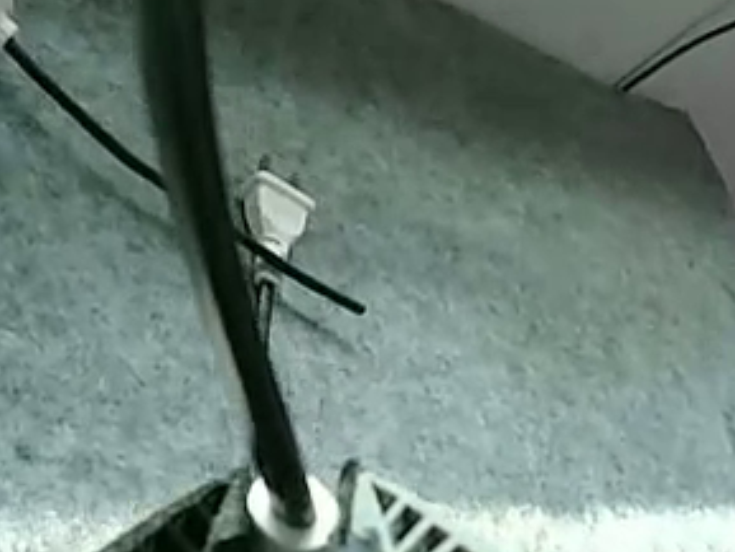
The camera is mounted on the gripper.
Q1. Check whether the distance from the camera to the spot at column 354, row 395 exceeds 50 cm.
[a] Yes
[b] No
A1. b

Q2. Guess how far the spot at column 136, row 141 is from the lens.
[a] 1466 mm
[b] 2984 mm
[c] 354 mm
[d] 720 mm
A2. c

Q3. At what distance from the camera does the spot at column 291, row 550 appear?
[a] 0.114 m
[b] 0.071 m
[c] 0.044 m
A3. a

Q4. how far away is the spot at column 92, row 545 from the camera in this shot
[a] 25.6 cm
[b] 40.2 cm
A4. a

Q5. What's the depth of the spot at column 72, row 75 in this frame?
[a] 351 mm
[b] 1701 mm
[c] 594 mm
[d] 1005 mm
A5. a

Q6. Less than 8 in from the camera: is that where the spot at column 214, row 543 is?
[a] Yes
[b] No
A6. a

